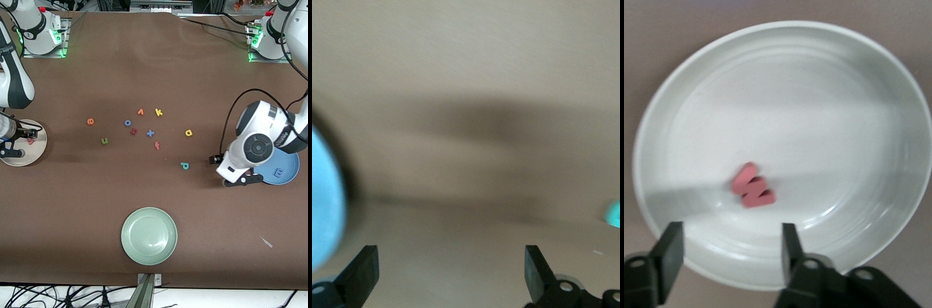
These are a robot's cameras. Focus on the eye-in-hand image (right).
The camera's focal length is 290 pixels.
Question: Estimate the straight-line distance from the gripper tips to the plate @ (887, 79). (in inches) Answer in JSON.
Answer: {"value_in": 5.4}

